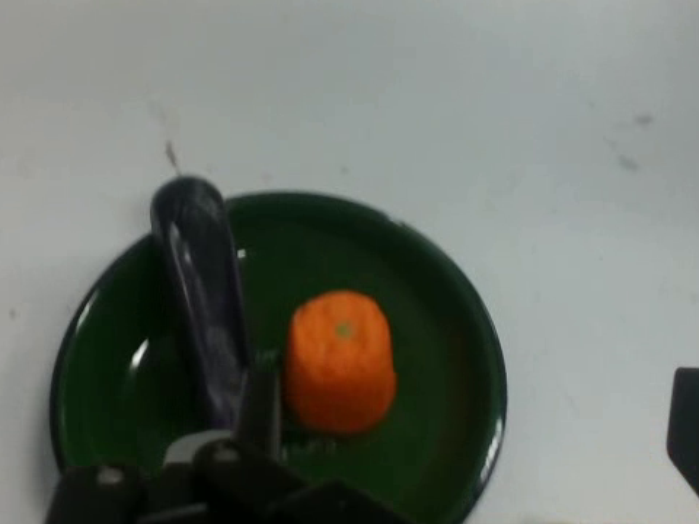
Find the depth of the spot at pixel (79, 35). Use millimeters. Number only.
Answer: 603
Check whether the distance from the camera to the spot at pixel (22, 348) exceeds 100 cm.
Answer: No.
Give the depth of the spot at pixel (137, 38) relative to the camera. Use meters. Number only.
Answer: 0.603
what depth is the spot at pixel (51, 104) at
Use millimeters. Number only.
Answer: 568
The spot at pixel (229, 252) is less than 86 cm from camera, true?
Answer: Yes.
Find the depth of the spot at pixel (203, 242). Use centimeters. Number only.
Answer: 44.1
